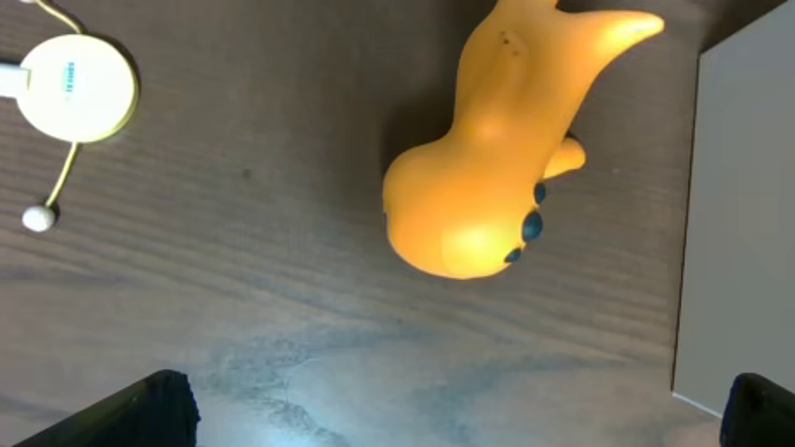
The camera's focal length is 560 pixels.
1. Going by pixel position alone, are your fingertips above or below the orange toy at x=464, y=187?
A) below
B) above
A
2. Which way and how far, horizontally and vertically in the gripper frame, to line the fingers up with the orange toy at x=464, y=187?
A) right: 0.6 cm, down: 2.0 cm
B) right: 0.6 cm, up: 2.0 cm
A
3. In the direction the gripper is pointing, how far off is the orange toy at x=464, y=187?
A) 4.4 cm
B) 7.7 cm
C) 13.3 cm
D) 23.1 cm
C
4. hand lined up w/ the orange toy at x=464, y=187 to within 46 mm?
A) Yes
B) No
A
